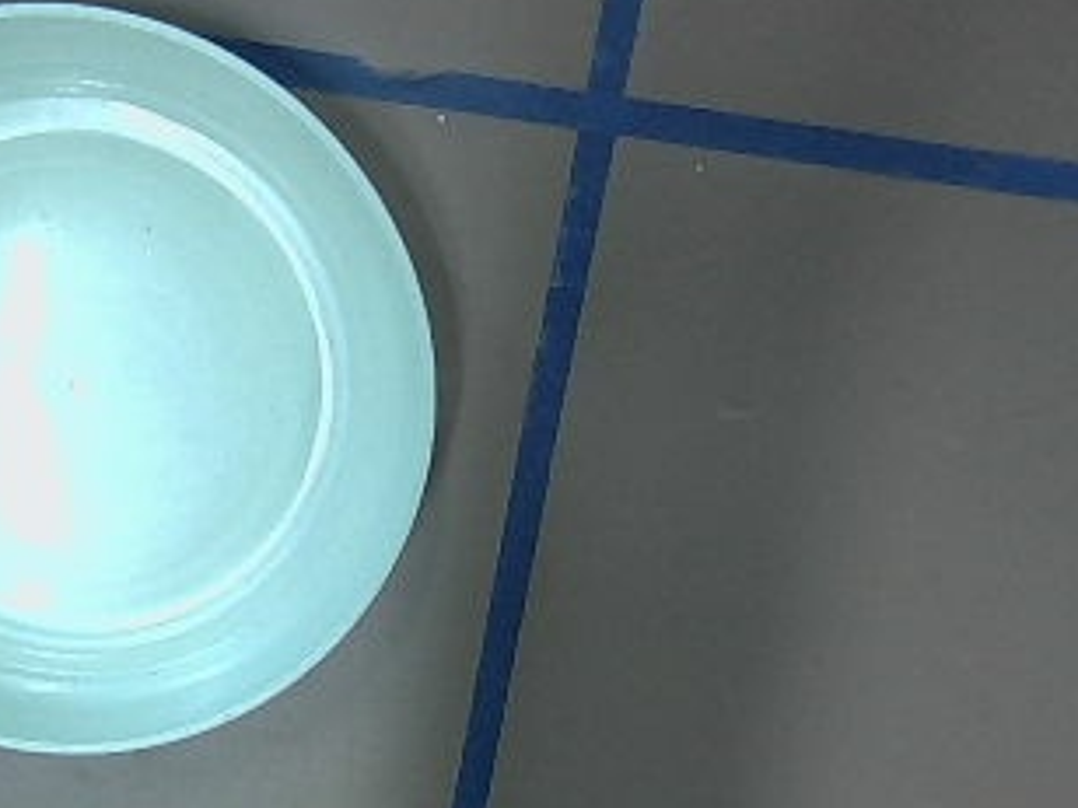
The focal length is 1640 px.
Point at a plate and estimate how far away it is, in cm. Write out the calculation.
Position in the image: (61, 376)
Edges: (56, 5), (56, 750)
Apparent span = 750 - 5 = 745 px
Physical span ≈ 19.7 cm
Depth = focal length × physical span / apparent span = 1640 × 19.7 / 745 = 43.4 cm
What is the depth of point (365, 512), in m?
0.439
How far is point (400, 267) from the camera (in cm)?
41.8
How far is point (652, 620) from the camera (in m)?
0.464
